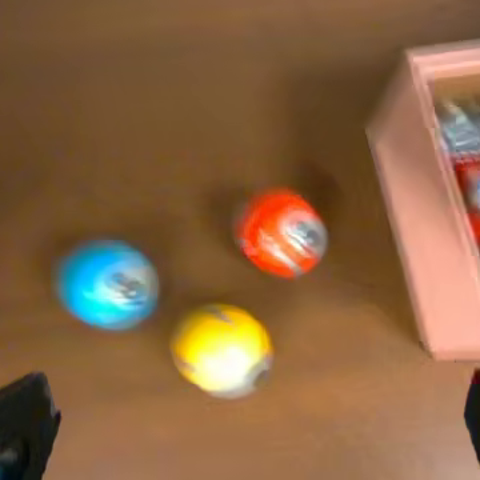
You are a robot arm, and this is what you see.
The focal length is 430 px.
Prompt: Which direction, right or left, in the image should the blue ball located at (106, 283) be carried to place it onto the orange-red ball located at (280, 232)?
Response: Right.

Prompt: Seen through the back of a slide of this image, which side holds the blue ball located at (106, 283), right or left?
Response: Right.

